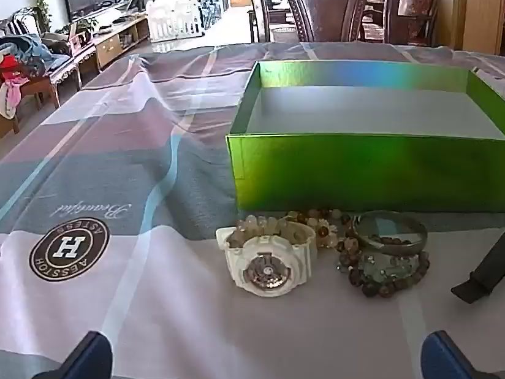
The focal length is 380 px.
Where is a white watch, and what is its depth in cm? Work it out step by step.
Location: (273, 264)
Opposite edges: (227, 265), (316, 253)
Apparent size = √((316 − 227)² + (265 − 253)²) = 90 px
Physical size ≈ 6.0 cm
Distance = focal length × physical size ÷ apparent size = 380 × 6.0 ÷ 90 = 25.3 cm
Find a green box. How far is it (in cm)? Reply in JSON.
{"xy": [361, 170], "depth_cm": 28.7}
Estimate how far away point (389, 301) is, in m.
0.242
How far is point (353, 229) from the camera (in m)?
0.293
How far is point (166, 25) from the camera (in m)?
4.384
